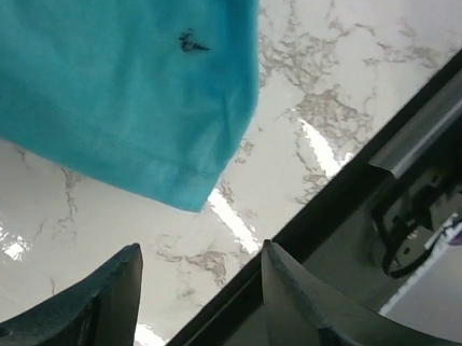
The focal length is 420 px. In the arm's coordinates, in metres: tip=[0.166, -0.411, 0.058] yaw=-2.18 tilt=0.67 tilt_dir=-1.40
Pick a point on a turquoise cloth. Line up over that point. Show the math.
Turquoise cloth: pixel (103, 55)
Where the gripper would land: (144, 203)
Gap right in the image ~ -0.014 m
Gap up in the image ~ 0.064 m
Image right, in the arm's axes = (cos(yaw), sin(yaw)) = (cos(-2.18), sin(-2.18)) = (-0.572, -0.820)
Image up, in the arm's axes = (-sin(yaw), cos(yaw)) = (0.820, -0.572)
Move = gap right * image right + gap up * image up = -0.014 * (-0.572, -0.820) + 0.064 * (0.820, -0.572) = (0.060, -0.025) m
Target = tip + move = (0.166, -0.411) + (0.060, -0.025) = (0.226, -0.436) m
Distance to move = sqrt(0.060**2 + (-0.025)**2) = 0.065 m
Lined up before moving (within 0.02 m)? 0.065 >= 0.02, so no
